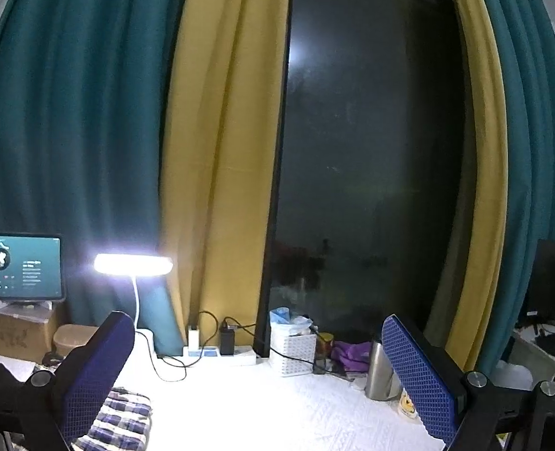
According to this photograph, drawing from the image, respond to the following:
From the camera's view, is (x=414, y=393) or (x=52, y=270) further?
(x=52, y=270)

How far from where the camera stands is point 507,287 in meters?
0.733

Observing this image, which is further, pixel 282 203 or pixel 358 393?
pixel 282 203

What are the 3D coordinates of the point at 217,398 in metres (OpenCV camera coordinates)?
(-0.125, 0.373, 0.550)

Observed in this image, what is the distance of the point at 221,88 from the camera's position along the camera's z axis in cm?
62.2

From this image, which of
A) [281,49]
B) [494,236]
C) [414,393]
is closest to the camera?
[414,393]

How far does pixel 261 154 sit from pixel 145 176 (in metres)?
0.257

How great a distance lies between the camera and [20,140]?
1.775 feet

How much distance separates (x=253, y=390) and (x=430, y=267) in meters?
0.660

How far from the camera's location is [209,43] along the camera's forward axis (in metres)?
0.553

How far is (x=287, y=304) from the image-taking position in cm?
79.0

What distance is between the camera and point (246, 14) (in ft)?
1.893

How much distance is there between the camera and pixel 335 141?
75.5 centimetres

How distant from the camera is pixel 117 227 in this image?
2.017ft

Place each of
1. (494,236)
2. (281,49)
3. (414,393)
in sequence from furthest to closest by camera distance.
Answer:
(494,236), (281,49), (414,393)

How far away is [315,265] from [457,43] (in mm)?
930

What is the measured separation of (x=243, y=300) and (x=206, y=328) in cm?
12.9

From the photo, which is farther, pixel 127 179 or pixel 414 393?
pixel 127 179

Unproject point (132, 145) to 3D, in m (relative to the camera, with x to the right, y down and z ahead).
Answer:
(-0.299, -0.167, 0.549)

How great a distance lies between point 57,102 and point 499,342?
4.959 ft

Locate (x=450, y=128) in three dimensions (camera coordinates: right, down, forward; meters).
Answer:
(0.577, -0.320, 0.824)

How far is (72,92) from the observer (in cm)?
52.4

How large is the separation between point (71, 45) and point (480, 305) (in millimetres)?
1302
